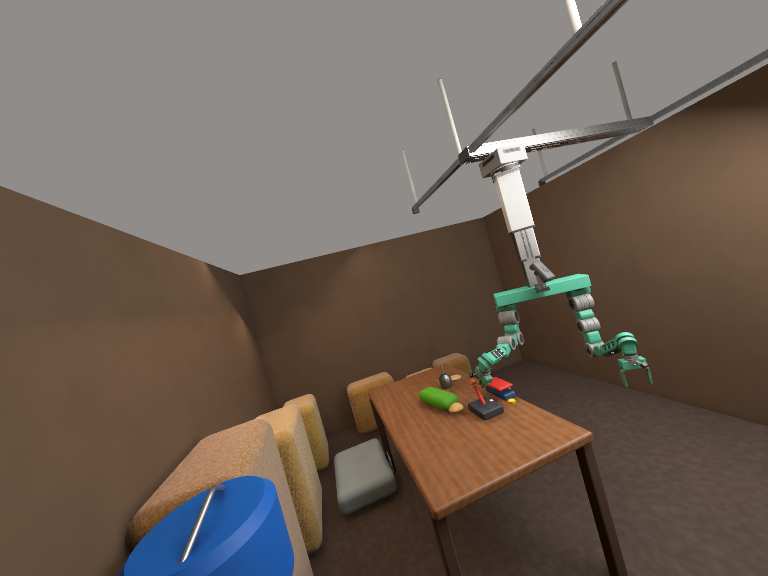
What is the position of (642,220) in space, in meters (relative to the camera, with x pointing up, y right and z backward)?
(0.580, 2.221, -2.374)

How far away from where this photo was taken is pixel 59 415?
0.88m

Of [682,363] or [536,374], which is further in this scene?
[536,374]

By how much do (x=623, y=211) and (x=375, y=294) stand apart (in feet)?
9.19

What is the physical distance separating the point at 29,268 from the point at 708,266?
3.77 meters

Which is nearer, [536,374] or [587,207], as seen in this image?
[587,207]

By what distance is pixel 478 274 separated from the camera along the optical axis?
4.31 metres

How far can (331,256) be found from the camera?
3.81 m

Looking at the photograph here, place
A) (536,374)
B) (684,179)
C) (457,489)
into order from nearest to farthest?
(457,489)
(684,179)
(536,374)

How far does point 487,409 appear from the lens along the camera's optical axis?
1666mm

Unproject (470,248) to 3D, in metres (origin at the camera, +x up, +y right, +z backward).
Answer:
(0.615, 1.347, -4.303)

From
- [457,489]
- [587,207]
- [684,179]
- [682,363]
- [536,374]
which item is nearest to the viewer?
[457,489]

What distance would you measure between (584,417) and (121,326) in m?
3.54

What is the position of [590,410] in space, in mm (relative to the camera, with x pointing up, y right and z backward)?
(-1198, 2019, -2702)

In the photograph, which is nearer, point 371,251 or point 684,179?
point 684,179

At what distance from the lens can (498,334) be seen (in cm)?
432.2

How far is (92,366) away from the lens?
1043 millimetres

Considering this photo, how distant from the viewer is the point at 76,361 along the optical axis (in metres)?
0.98

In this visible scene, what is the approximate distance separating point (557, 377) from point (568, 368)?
0.20 m

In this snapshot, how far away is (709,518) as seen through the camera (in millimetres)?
1517

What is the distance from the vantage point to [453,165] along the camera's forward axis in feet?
6.81

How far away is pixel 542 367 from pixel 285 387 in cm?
354.8

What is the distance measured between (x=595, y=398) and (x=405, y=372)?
2177 millimetres
